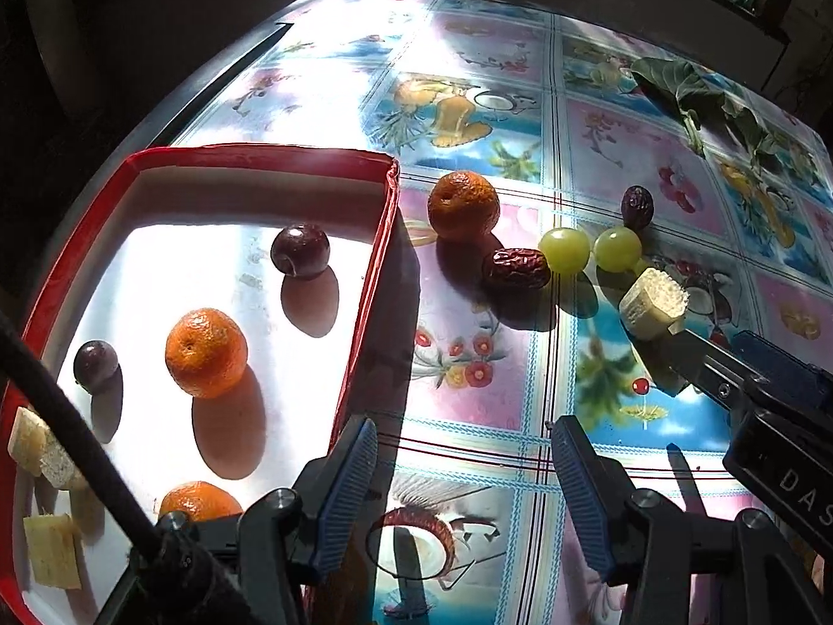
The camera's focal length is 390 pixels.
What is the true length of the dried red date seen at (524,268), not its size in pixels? 31 millimetres
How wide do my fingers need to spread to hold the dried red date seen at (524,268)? 19 millimetres
